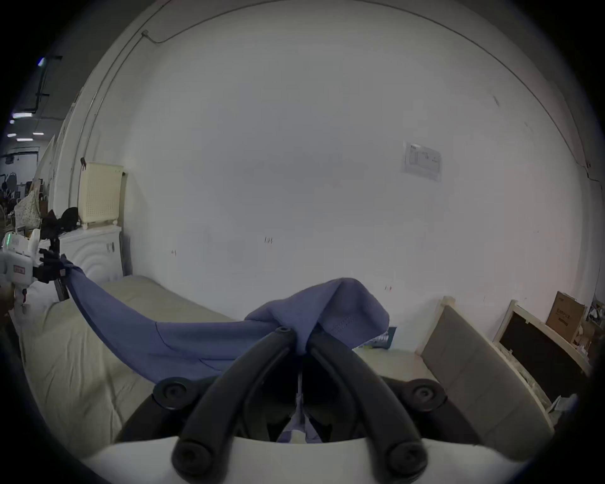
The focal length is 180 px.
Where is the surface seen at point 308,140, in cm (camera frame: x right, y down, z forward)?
(2.6, -46.6, 73.7)

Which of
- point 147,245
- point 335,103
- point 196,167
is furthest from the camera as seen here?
point 147,245

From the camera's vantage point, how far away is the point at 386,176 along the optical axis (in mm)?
711

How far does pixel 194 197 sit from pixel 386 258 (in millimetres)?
1046

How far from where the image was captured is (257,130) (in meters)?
0.76

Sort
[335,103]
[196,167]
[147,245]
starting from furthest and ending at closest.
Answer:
[147,245]
[196,167]
[335,103]

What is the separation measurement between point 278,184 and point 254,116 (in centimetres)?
40.8

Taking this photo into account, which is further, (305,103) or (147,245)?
(147,245)

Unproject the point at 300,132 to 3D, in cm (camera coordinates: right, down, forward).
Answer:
(-0.9, -51.1, 73.5)

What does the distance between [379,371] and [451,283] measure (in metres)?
0.58

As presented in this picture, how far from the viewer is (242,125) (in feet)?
2.52

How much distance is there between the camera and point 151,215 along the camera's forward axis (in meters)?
0.95

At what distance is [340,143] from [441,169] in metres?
0.52

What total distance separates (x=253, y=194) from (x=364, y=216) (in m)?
0.52

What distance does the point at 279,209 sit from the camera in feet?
2.63

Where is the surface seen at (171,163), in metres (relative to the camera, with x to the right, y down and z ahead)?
(-0.831, -0.501, 0.864)

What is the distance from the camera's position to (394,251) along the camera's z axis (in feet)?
2.47

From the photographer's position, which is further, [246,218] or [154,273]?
[154,273]

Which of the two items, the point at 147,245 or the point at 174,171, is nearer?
the point at 174,171

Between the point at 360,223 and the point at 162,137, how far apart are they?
1402 millimetres

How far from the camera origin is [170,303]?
2.753 ft

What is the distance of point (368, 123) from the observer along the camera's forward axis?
681mm

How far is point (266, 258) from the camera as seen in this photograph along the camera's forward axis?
0.85 m
